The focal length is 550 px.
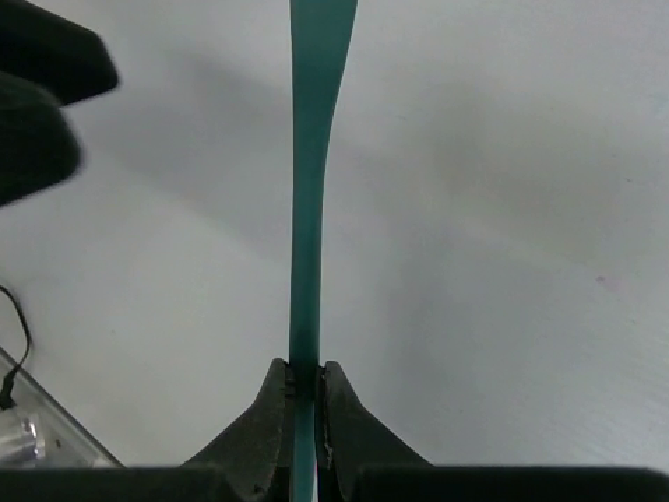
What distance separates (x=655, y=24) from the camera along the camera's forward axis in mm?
207

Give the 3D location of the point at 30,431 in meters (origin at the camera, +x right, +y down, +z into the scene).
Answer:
(-0.239, 0.141, 0.411)

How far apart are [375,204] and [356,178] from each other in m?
0.02

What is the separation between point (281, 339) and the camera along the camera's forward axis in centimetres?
30.0

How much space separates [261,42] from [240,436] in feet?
0.82

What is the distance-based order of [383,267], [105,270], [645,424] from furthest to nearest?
1. [105,270]
2. [383,267]
3. [645,424]

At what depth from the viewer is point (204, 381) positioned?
332mm

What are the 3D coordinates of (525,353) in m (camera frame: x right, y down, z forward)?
(0.081, 0.044, 0.235)

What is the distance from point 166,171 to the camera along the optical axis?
1.105 ft

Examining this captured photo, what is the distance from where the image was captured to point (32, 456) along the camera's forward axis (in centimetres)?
40.8

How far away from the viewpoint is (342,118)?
10.75 inches

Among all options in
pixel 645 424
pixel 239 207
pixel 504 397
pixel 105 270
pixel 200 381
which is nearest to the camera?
pixel 645 424

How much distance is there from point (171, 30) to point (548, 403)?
0.29 m

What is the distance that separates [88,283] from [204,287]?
0.11 meters

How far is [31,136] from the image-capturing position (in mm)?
80

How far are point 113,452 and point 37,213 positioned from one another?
18.9 cm

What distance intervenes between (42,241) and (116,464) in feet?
0.58

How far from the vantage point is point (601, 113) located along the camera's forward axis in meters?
0.22

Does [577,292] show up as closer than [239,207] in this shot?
Yes

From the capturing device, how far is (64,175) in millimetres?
84

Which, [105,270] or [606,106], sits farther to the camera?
[105,270]

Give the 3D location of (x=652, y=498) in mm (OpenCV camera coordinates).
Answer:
(19, 15, 33)

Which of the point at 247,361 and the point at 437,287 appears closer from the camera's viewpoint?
the point at 437,287
